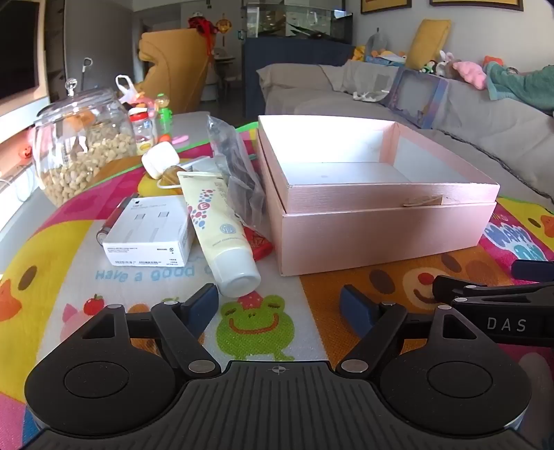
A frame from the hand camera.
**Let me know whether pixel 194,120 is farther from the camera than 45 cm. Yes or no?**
yes

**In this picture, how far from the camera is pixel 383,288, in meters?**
0.170 m

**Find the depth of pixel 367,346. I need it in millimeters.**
68 mm

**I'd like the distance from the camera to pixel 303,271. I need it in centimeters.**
17.8 cm

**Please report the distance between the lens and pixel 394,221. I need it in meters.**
0.164 m

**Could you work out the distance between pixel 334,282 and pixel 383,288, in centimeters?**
3.6 cm

